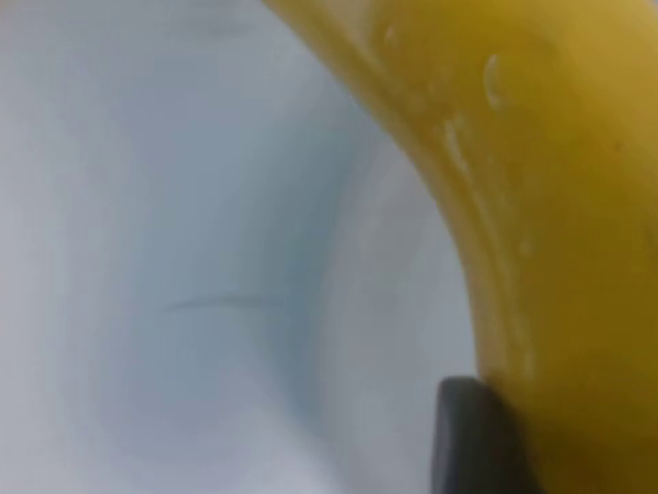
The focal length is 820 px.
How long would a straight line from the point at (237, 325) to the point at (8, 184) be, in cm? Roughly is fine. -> Approximately 7 centimetres
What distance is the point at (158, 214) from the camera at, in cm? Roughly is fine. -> Approximately 23 centimetres
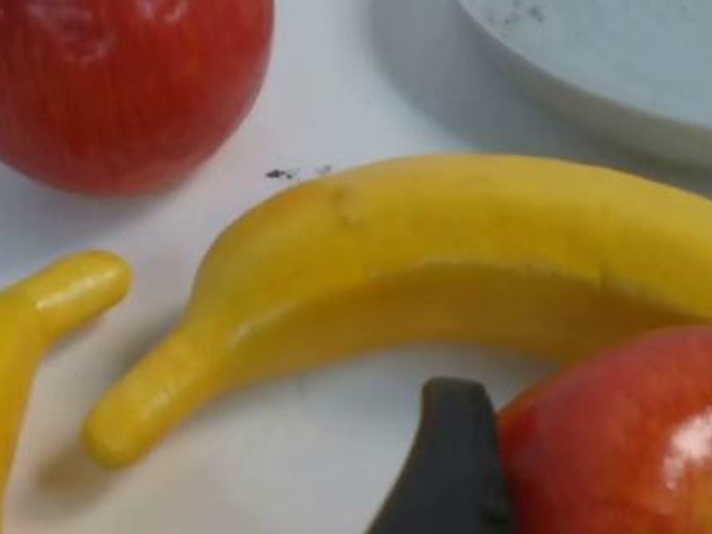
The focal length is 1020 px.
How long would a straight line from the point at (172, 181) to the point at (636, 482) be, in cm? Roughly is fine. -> Approximately 17 centimetres
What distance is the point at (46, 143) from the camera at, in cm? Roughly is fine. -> Approximately 21 centimetres
